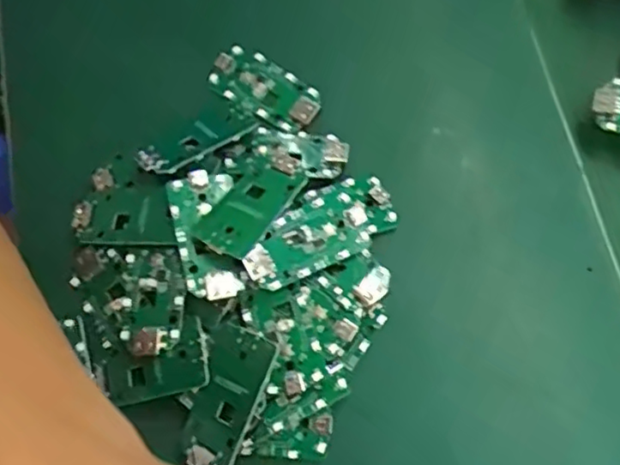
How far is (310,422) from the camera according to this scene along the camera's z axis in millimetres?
293

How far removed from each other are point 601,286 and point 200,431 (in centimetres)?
20.3

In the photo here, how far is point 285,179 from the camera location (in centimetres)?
31.2

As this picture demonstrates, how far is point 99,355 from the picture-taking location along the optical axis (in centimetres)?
30.7

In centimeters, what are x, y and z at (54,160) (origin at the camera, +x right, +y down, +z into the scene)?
(-16.3, -4.6, 40.6)

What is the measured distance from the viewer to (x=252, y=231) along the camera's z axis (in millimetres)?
294

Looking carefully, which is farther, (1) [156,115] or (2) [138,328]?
(1) [156,115]

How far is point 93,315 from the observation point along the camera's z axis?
12.42 inches

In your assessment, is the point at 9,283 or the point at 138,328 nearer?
the point at 138,328

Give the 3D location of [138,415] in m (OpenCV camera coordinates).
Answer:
(-0.080, 0.085, 0.297)

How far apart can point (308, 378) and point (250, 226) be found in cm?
7.5

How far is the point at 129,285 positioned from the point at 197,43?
0.341 meters

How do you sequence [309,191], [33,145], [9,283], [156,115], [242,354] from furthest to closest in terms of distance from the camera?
1. [156,115]
2. [9,283]
3. [33,145]
4. [309,191]
5. [242,354]

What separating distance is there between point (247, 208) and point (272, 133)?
0.191 ft

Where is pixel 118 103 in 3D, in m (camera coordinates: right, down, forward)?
(-0.150, -0.101, 0.498)

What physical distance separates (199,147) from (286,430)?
145mm

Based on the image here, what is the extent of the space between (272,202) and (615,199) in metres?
0.181

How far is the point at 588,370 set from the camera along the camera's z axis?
29.3 centimetres

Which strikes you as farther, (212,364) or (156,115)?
(156,115)

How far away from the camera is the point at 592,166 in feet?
1.102

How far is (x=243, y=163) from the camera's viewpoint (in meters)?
0.326

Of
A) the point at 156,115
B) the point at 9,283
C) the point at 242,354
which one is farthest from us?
the point at 156,115

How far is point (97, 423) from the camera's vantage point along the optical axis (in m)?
0.191
